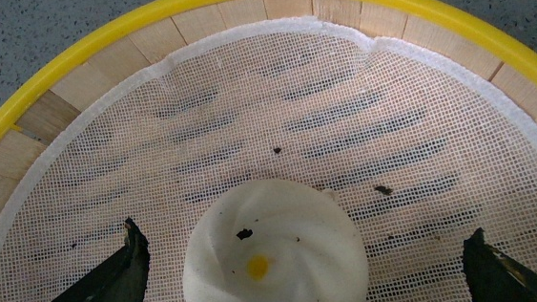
The off-center distance of the yellow-rimmed wooden steamer basket seen at <139, 38> from the gripper centerline is 56 mm left.
To line up on the yellow-rimmed wooden steamer basket seen at <139, 38>, the camera view shows the gripper should go up.
